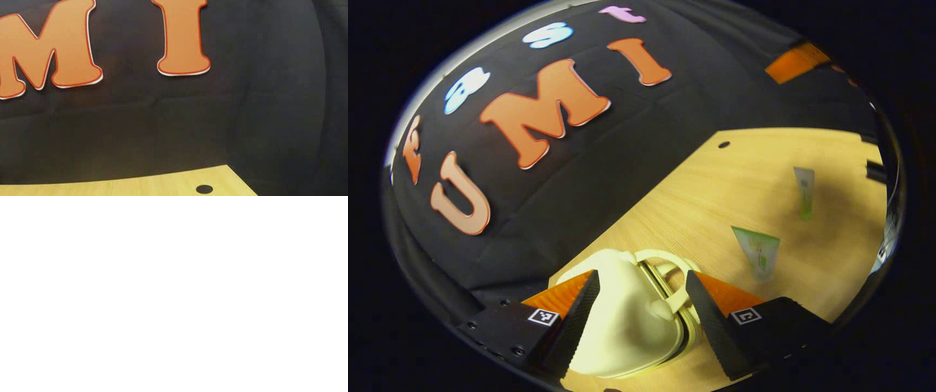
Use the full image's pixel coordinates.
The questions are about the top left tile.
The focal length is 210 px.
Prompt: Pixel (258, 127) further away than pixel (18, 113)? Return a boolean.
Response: true

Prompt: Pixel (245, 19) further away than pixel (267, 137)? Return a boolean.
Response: false

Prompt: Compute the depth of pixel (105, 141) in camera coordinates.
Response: 24.5 in

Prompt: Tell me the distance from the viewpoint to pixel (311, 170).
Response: 24.4 in

